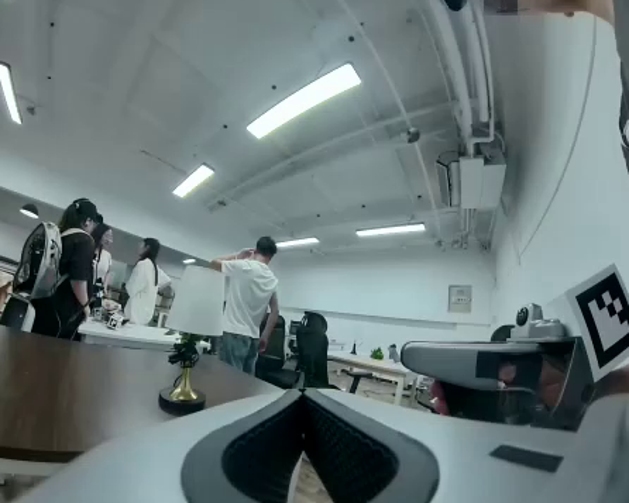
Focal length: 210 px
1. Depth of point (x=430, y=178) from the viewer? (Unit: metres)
3.070 metres.
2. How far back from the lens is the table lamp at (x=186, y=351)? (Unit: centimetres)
47.8 centimetres.
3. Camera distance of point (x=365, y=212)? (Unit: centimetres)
417.7 centimetres.
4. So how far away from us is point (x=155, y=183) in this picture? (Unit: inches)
146.8 inches.
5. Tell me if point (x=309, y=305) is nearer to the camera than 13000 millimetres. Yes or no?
Yes.
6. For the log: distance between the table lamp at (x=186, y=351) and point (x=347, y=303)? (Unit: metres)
4.598 metres.
